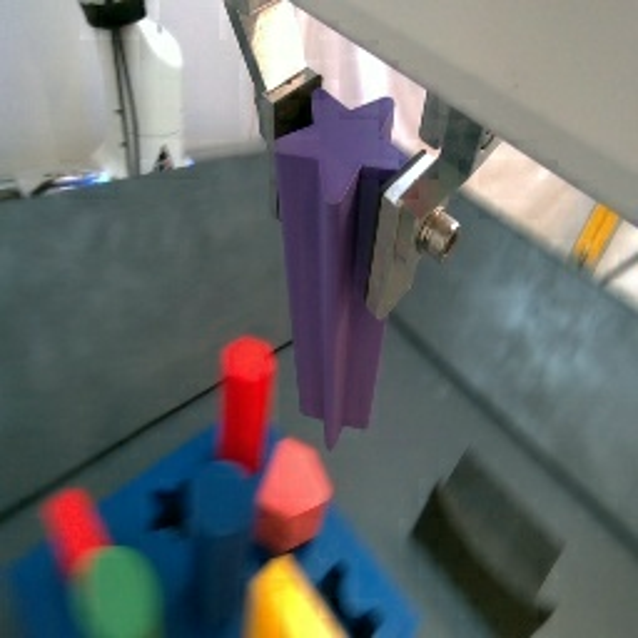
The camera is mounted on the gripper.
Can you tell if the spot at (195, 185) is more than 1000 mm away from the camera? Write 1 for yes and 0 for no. 0
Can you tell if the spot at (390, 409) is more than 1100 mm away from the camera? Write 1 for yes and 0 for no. 0
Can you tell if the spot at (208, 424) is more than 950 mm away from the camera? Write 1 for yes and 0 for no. 0
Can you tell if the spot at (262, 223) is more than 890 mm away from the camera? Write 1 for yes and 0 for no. 0
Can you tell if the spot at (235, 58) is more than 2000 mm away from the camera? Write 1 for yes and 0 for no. 0
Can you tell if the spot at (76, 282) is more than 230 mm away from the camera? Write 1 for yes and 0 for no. 1
